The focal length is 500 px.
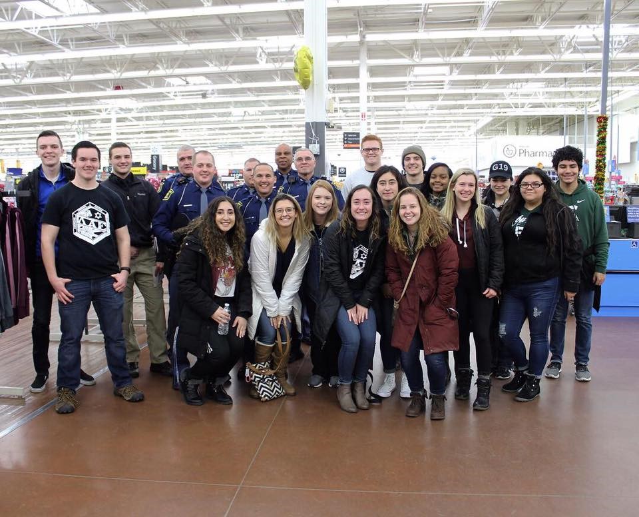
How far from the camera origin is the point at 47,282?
325 cm

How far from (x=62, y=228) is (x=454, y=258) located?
2264 millimetres

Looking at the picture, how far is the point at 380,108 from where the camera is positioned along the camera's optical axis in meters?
22.2

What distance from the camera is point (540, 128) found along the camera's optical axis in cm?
2761

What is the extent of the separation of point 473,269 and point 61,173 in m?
2.69

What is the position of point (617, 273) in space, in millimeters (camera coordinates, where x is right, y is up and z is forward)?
(3090, -155, 5234)

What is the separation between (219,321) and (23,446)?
3.89ft

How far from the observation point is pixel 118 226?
3.11 meters

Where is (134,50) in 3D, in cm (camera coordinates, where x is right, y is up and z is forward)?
(-451, 504, 1227)

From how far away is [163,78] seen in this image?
16.8 m

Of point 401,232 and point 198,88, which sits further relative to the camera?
point 198,88

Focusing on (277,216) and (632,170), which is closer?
(277,216)

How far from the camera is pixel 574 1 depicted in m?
11.0

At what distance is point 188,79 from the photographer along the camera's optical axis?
17188 millimetres

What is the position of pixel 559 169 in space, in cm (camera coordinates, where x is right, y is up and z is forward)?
(162, 60, 341)

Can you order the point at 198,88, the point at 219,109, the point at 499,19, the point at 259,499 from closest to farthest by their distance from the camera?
the point at 259,499 → the point at 499,19 → the point at 198,88 → the point at 219,109

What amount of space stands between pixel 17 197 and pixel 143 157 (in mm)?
36678

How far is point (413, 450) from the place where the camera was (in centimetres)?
255

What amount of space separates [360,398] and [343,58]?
13.8 metres

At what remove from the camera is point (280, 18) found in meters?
11.6

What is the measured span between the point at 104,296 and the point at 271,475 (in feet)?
4.96

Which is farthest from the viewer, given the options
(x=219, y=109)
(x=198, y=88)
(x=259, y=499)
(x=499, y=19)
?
(x=219, y=109)

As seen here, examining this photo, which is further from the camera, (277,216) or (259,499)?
(277,216)
